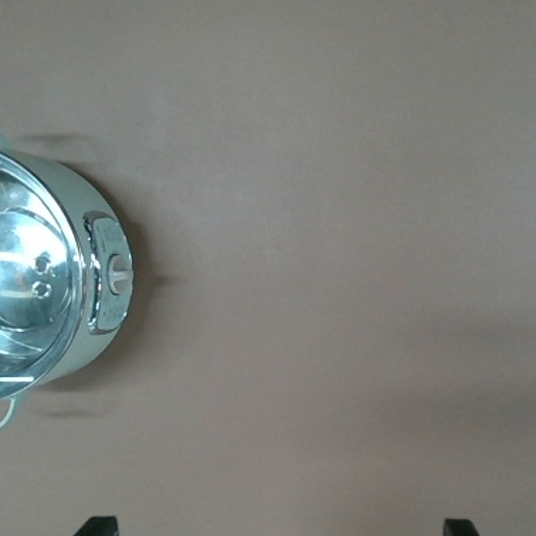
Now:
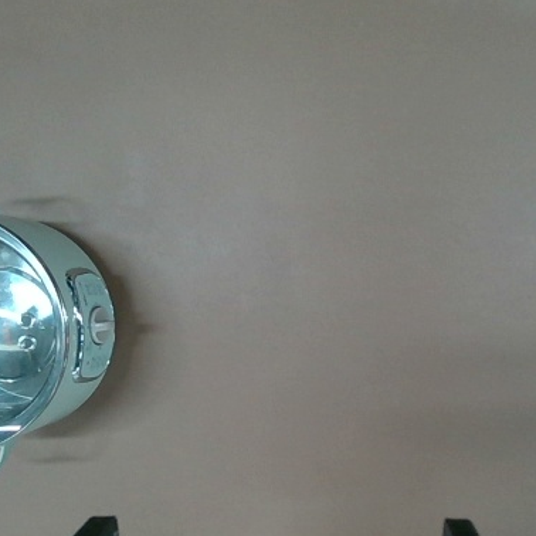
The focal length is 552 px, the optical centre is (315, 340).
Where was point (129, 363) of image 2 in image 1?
[146, 317]
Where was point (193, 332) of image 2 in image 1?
[214, 286]
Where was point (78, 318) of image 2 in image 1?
[96, 265]
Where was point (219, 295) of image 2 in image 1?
[243, 248]
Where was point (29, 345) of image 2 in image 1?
[43, 292]
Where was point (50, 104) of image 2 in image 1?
[66, 30]
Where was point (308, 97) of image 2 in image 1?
[348, 34]
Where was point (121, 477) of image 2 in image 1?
[133, 435]
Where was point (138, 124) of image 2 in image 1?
[162, 57]
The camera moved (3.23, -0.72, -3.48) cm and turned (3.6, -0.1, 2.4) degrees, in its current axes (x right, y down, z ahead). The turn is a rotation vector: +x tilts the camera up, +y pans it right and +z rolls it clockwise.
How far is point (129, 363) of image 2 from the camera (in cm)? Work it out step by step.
In image 1: (146, 317)
Lens distortion: small
Corrected for the turn = (146, 317) rotated by (-3.6, 0.1, -2.4) degrees = (147, 359)
Parallax in x = 147 - 129 = 18 px
Pixels from centre = 147 - 315 = -168 px
Depth = (focal length * move right - pixels from centre * move ahead) / parallax = (552 * 3.23 - (-168) * (-3.48)) / 18 = (1782.96 - 584.64) / 18 = 1198.32 / 18 = 66.6 cm
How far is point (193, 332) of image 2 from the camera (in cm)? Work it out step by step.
In image 1: (214, 286)
Lens distortion: small
Corrected for the turn = (214, 286) rotated by (-3.6, 0.1, -2.4) degrees = (214, 325)
Parallax in x = 214 - 193 = 21 px
Pixels from centre = 214 - 315 = -101 px
Depth = (focal length * move right - pixels from centre * move ahead) / parallax = (552 * 3.23 - (-101) * (-3.48)) / 21 = (1782.96 - 351.48) / 21 = 1431.48 / 21 = 68.2 cm
